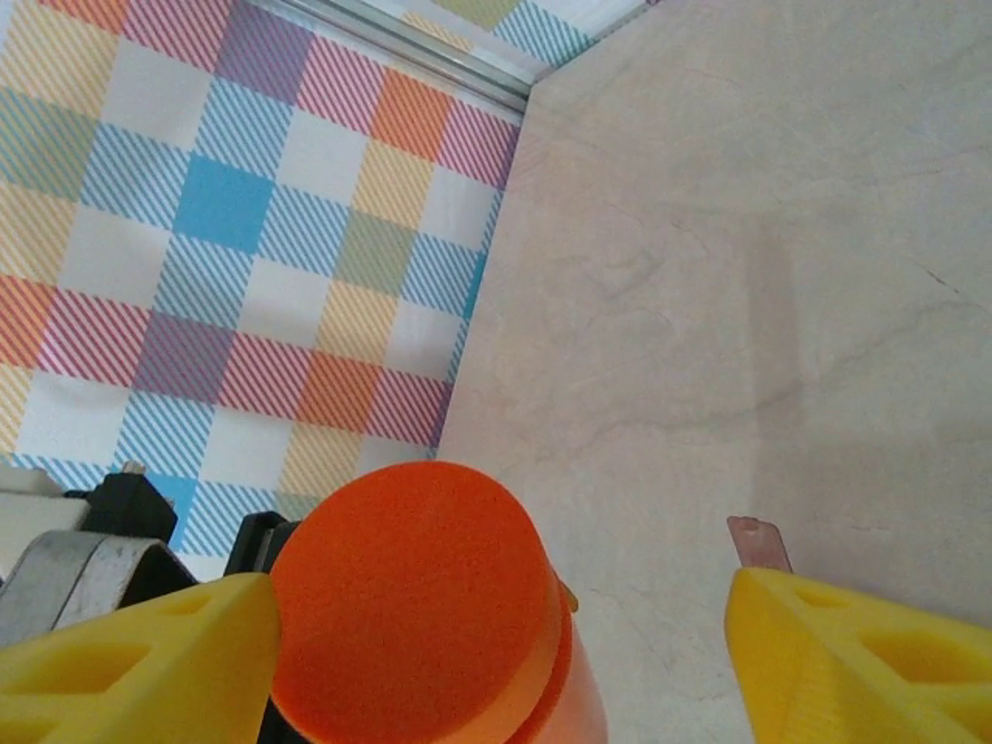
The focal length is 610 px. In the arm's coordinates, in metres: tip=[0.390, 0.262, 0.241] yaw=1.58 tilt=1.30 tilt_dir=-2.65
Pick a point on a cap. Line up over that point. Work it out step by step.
Cap: at (411, 613)
Going straight down, the gripper lands at: (498, 603)
Error right in the picture ≈ -0.007 m
Error up in the picture ≈ -0.001 m
Picture right, in the arm's axes = (cos(yaw), sin(yaw)) = (cos(1.58), sin(1.58)) = (-0.009, 1.000)
Picture up, in the arm's axes = (-sin(yaw), cos(yaw)) = (-1.000, -0.009)
Move = error right × picture right + error up × picture up = -0.007 × (-0.009, 1.000) + (-0.001) × (-1.000, -0.009) = (0.001, -0.007) m
New position = tip + move = (0.390, 0.262) + (0.001, -0.007) = (0.391, 0.255) m
Distance to move = √(0.001² + (-0.007)²) = 0.007 m
Already lined up (within 0.02 m)? 0.007 < 0.02, so yes
